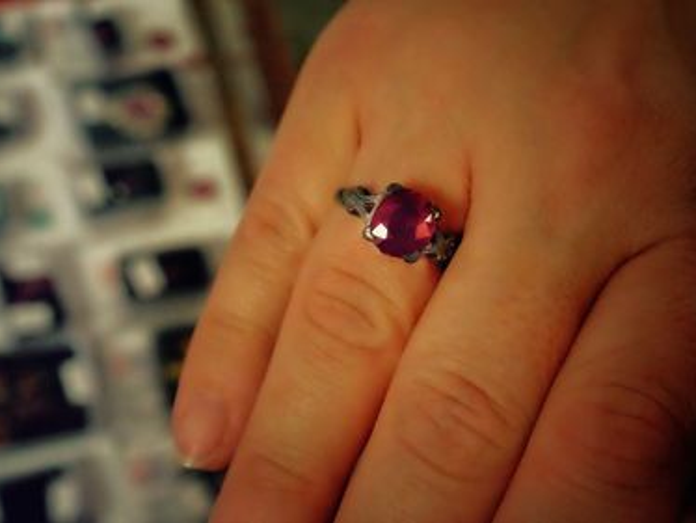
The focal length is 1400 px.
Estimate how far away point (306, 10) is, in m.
0.277
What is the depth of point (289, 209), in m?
0.229
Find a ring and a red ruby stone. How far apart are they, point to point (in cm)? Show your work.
Ring: at (401, 224), depth: about 20.5 cm
Red ruby stone: at (402, 224), depth: about 20.5 cm
Difference in the image plane: about 0.0 cm
Depth difference = 20.5 - 20.5 = 0.0 cm
Total distance = sqrt(difference in the image plane^2 + depth difference^2) = sqrt(0.0^2 + 0.0^2) = 0.0 cm
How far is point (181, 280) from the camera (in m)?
0.246
